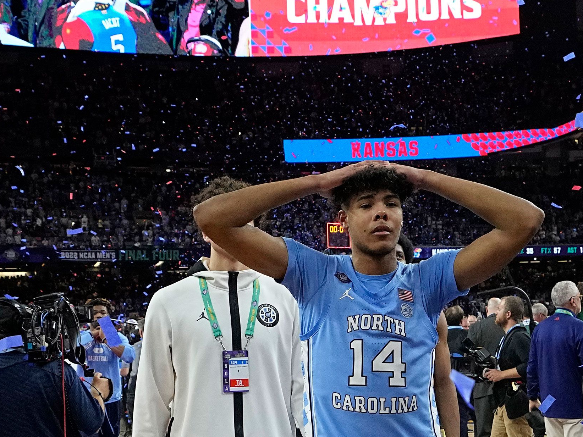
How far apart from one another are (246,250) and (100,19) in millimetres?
28762

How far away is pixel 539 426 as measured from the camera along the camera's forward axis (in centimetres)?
702

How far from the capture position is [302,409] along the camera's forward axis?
10.6ft

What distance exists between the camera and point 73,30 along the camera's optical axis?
29246mm

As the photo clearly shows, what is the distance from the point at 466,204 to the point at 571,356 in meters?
3.29

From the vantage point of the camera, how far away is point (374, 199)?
2.60 meters

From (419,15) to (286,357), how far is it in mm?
29248

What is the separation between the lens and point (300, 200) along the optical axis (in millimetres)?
31516

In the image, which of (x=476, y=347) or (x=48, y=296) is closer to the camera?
(x=48, y=296)

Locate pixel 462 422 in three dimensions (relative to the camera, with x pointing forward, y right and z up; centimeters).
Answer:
(1014, 213, -254)

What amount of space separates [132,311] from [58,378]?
24392 mm

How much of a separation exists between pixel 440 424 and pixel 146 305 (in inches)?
881

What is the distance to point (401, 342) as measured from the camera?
99.5 inches

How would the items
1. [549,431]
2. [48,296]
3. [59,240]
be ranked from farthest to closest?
[59,240]
[549,431]
[48,296]

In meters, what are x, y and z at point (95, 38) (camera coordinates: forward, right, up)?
(29.54, -7.07, 6.52)

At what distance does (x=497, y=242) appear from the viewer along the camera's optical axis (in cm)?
254

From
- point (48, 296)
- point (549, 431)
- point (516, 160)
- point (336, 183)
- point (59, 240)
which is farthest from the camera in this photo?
point (516, 160)

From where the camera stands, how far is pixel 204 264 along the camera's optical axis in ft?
11.7

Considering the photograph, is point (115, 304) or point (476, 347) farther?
point (115, 304)

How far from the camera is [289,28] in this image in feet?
102

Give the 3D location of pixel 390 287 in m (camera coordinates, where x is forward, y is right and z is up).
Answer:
(2.62, 0.32, -0.22)

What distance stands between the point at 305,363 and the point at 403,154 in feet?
89.8
